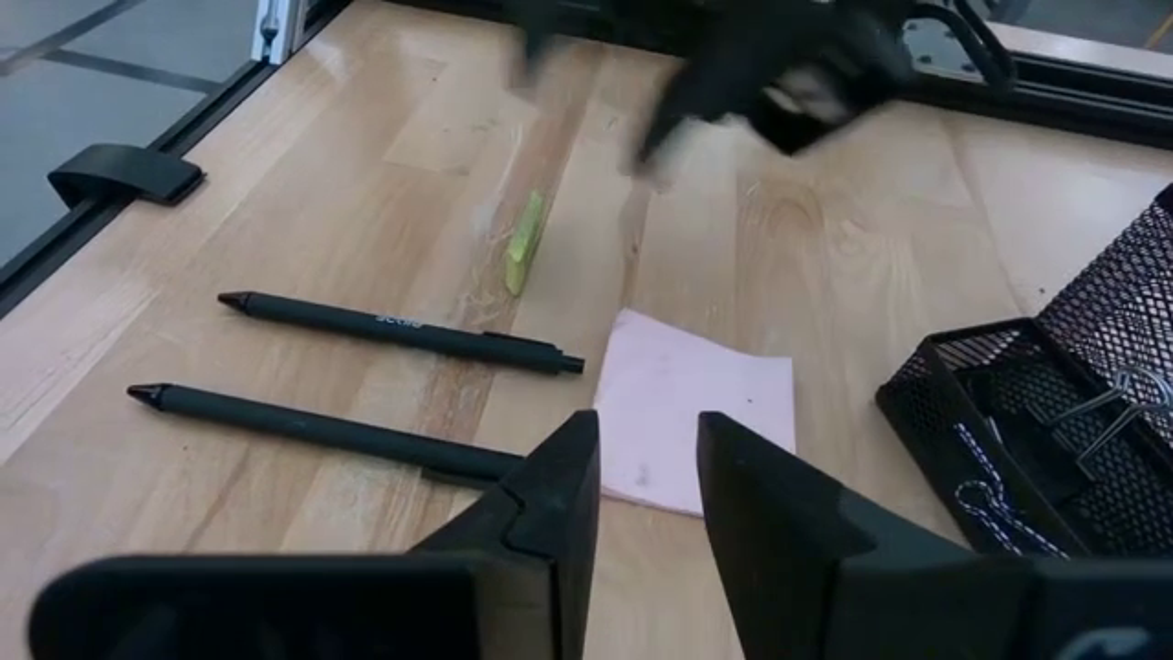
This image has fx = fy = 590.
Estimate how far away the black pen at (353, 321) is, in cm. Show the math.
Physical size ≈ 14.5 cm
Endpoints: (218, 297), (582, 364)
Size in pixels = √((582 - 218)² + (364 - 297)²) = 370 px
Distance = focal length × physical size / size in pixels = 590 × 14.5 / 370 = 23.1 cm
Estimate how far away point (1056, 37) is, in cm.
50.0
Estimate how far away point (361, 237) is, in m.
0.267
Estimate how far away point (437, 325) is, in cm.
24.1
